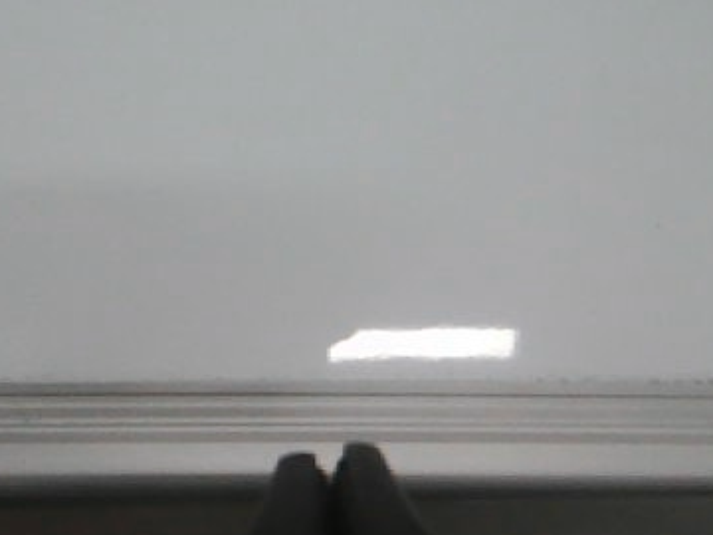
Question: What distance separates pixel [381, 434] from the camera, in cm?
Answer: 18.4cm.

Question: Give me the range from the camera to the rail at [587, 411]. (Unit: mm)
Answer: 188mm.

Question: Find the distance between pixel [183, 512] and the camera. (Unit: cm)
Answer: 18.8cm.

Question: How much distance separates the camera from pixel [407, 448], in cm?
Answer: 18.4cm.

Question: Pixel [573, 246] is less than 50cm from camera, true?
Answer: Yes.

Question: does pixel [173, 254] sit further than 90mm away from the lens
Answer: Yes.

